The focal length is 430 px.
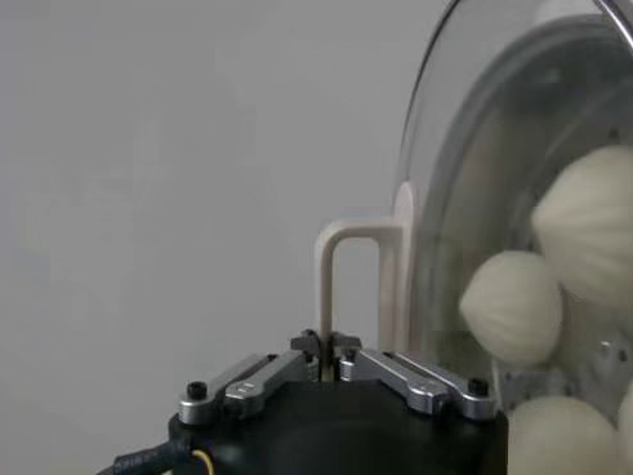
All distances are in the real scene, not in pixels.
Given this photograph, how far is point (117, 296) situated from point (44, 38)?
1.077ft

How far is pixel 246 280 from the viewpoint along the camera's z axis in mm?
522

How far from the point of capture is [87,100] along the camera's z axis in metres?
0.510

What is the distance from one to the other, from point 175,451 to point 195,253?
15.73 inches

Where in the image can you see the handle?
(325, 278)

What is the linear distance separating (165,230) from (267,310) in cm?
16.0

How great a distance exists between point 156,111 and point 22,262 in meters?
0.253

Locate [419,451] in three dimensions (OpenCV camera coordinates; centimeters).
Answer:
(3.3, 6.8, 13.5)

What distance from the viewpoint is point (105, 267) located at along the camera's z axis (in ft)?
1.697

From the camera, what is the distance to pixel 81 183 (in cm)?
51.3

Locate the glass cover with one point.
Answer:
(466, 155)

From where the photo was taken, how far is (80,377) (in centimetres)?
52.3

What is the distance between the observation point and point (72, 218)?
51.4 centimetres

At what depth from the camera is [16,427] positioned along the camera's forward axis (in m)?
0.521

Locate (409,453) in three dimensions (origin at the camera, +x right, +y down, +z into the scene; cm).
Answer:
(2.9, 6.8, 13.3)

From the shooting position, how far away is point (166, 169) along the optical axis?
0.514 metres
